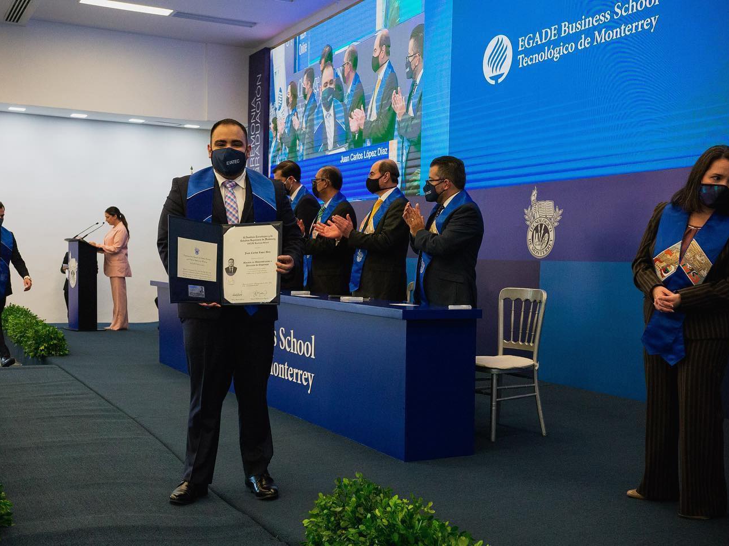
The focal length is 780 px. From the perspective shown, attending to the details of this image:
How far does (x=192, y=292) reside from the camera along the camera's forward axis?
2845 millimetres

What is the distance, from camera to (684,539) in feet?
9.26

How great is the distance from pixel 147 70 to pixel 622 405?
8.21 meters

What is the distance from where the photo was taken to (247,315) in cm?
309

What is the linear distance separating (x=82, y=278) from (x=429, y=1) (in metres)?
5.41

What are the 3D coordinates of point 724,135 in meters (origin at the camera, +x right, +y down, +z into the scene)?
(2.28, -0.88, 4.99)

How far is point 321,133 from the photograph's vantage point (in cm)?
959

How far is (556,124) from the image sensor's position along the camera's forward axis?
6.21m

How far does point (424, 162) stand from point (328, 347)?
12.0 feet

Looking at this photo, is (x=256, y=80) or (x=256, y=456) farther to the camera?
(x=256, y=80)

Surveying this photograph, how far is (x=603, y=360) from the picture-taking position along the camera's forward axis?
231 inches

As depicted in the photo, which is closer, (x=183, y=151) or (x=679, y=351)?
(x=679, y=351)

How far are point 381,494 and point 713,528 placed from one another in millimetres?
1429

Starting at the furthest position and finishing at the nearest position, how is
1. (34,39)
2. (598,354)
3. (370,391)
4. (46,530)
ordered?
1. (34,39)
2. (598,354)
3. (370,391)
4. (46,530)

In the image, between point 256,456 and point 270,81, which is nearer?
point 256,456

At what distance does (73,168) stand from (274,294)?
924 centimetres

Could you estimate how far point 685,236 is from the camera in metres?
3.13

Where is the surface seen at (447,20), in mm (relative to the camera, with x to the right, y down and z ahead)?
(787, -2405, 7434)

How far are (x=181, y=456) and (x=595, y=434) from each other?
2.36m

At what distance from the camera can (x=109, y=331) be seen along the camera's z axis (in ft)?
32.9

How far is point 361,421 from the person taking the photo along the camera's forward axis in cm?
417

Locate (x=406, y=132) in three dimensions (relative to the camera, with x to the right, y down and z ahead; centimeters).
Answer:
(43, -143, 794)

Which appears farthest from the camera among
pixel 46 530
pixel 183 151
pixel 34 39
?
pixel 183 151
